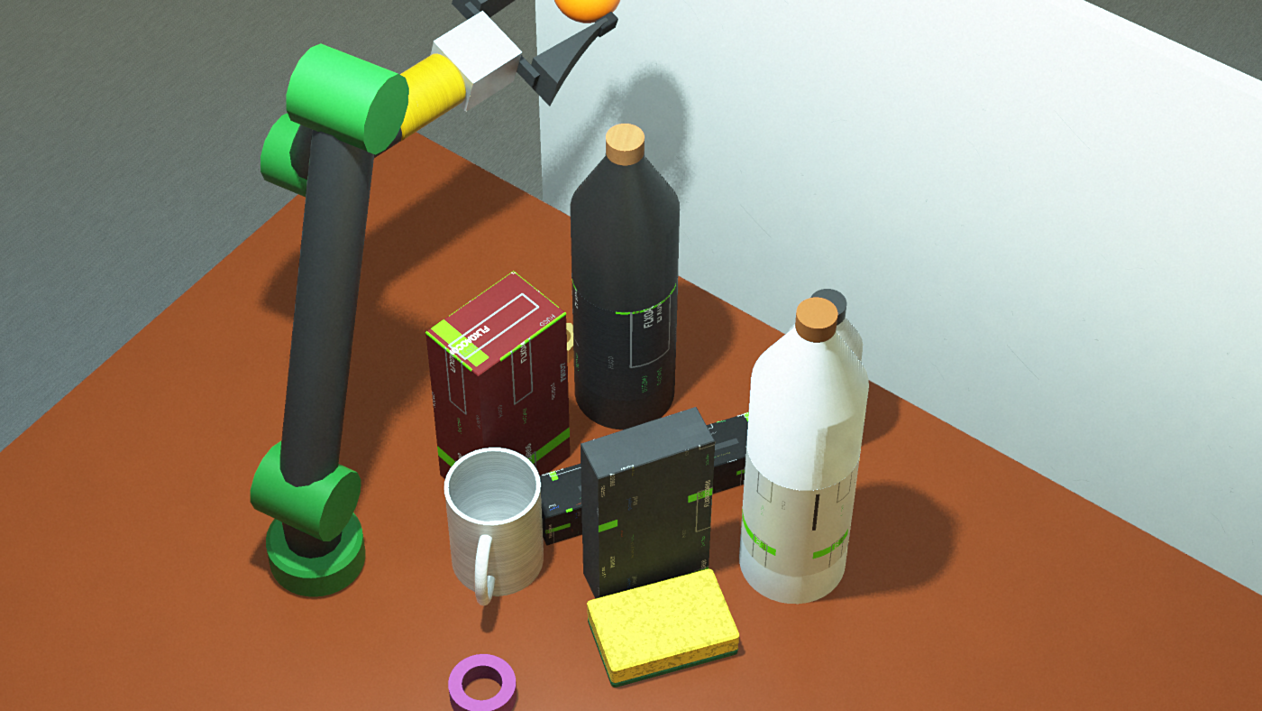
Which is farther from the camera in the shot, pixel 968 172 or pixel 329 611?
pixel 968 172

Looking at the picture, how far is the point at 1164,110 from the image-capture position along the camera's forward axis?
6.366ft

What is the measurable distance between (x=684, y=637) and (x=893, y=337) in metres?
0.653

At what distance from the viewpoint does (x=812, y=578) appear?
6.037 ft

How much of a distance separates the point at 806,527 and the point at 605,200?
0.299m

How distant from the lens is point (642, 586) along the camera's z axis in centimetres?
184.3

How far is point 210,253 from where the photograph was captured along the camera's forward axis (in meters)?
2.985

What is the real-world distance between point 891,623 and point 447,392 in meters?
0.404

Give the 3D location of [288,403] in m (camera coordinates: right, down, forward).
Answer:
(-0.263, 0.037, 1.758)

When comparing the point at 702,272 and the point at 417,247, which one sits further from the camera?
the point at 702,272

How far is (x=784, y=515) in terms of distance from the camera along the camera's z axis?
69.87 inches

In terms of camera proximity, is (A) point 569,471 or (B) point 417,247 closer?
(A) point 569,471

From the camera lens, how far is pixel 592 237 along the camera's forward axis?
1.805 meters

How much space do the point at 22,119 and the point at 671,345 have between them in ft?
5.008

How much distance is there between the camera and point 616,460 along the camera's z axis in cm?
173.7

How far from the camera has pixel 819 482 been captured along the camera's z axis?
5.706 feet

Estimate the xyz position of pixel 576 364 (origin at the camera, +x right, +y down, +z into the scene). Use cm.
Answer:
(-4.7, 0.7, 195.5)
